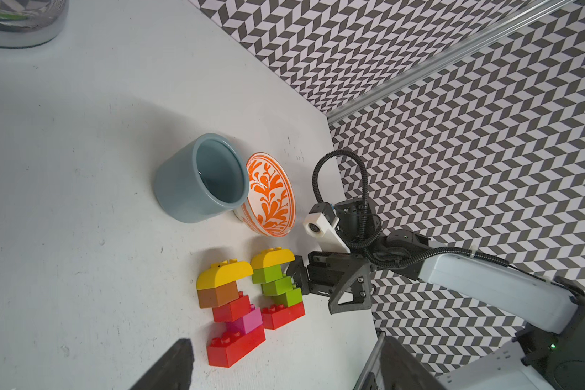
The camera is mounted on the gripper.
Would a gripper nudging the blue-grey cup straight to the image's closest side edge push it right or left?
Left
If the picture were mirrored top-to-bottom, would the blue-grey cup then sit nearer the bottom edge than the pink brick at (x=250, y=321)?
Yes
Would an on-camera flash light the small square lime green brick at (x=281, y=285) more strongly than the blue-grey cup?
No
Suppose a cable pulls the blue-grey cup and the small square lime green brick at (x=281, y=285) toward the lens at the same speed. Does the small square lime green brick at (x=281, y=285) arrive first?
No
Sliding the blue-grey cup straight sideways out of the frame, which way is the longer trip, left or right?
Right
